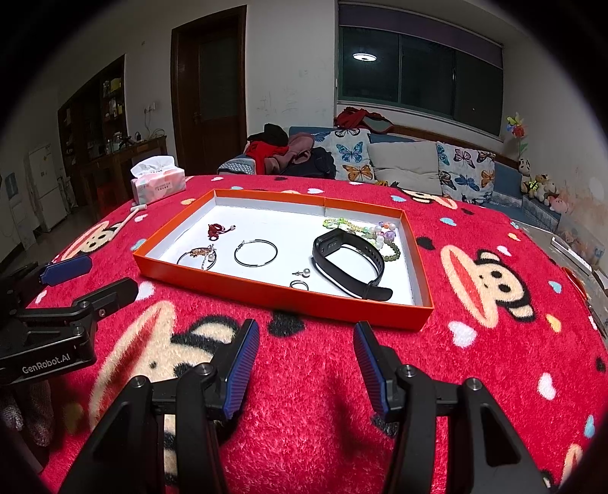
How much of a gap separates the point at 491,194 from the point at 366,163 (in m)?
1.157

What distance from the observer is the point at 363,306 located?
173 mm

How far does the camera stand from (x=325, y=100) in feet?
5.327

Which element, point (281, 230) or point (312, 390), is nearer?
point (312, 390)

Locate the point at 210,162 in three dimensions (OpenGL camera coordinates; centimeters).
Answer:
(-104.5, 112.1, -227.6)

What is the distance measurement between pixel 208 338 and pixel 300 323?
0.077 metres

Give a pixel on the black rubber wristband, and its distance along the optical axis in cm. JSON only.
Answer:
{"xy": [348, 262], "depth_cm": 25.5}

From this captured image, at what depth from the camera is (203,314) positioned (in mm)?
190

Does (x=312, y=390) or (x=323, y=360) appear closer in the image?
(x=312, y=390)

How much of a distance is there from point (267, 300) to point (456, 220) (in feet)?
1.196

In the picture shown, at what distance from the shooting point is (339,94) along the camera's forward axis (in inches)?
80.09

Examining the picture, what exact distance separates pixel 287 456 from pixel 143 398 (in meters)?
0.094

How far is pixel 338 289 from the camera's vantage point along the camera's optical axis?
0.221 meters

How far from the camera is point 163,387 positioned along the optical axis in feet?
0.205

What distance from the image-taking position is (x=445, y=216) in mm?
371

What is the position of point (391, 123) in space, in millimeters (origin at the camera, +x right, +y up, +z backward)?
(748, 1203, -1660)

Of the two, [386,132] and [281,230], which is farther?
[386,132]

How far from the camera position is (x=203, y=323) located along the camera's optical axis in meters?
0.181
